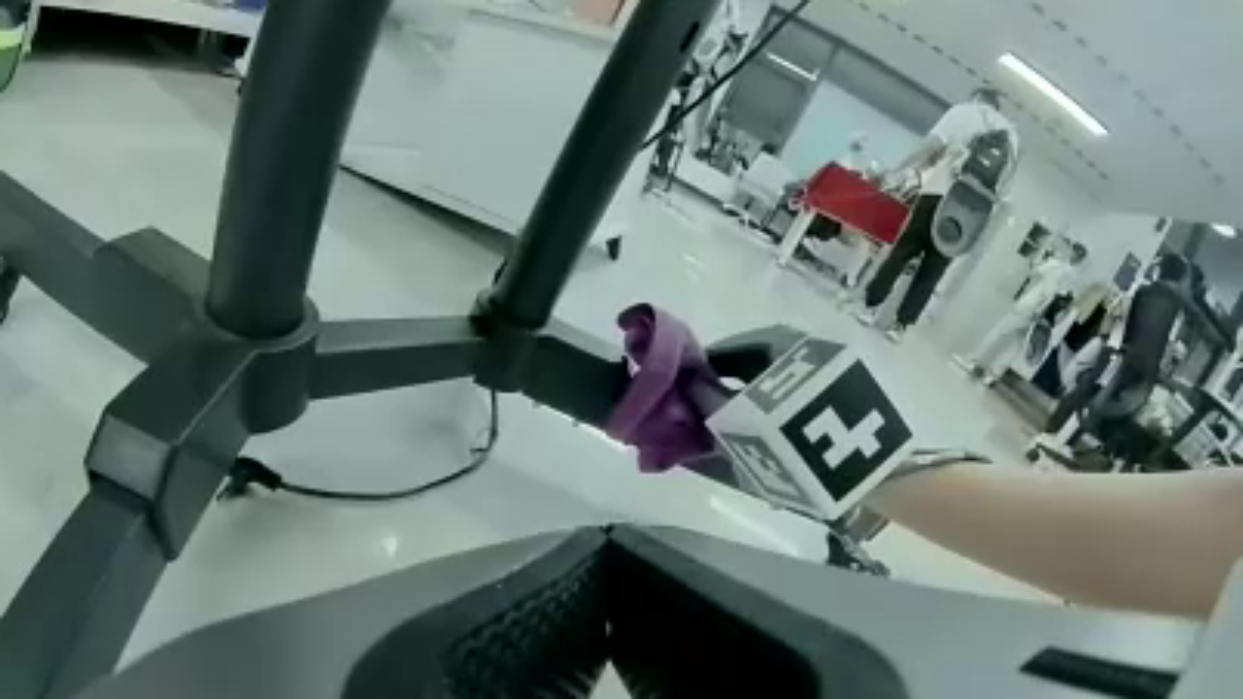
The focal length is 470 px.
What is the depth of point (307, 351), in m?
0.225
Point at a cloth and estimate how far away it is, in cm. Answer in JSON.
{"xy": [666, 381], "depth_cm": 35.0}
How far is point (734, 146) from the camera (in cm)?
559.4
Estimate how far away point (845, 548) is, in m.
0.450
